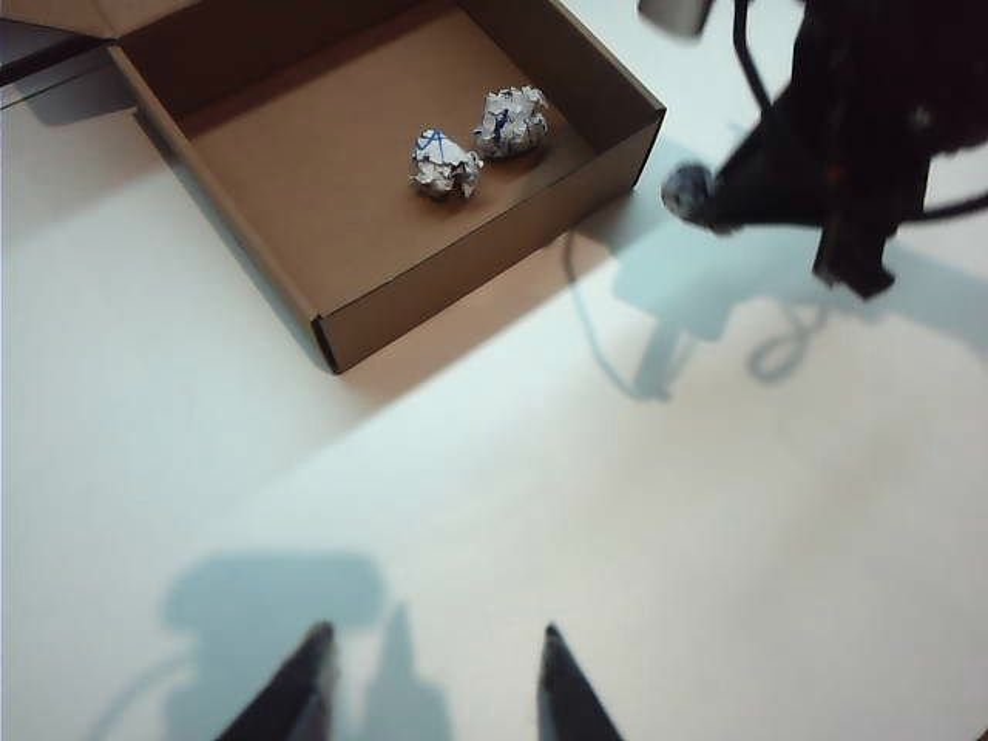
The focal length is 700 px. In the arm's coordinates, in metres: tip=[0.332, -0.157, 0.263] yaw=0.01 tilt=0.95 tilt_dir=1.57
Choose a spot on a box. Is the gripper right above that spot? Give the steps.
Box: at (294, 104)
Spot straight below the gripper: (473, 690)
Gap right in the image ≈ -0.116 m
Gap up in the image ≈ 0.307 m
Image right, in the arm's axes = (cos(yaw), sin(yaw)) = (cos(0.01), sin(0.01)) = (1.000, 0.010)
Image up, in the arm's axes = (-sin(yaw), cos(yaw)) = (-0.010, 1.000)
Move = gap right × image right + gap up × image up = -0.116 × (1.000, 0.010) + 0.307 × (-0.010, 1.000) = (-0.119, 0.306) m
New position = tip + move = (0.332, -0.157) + (-0.119, 0.306) = (0.213, 0.149) m
Distance to move = √((-0.119)² + 0.306²) = 0.328 m
Lined up (within 0.02 m)? 0.328 ≥ 0.02, so no
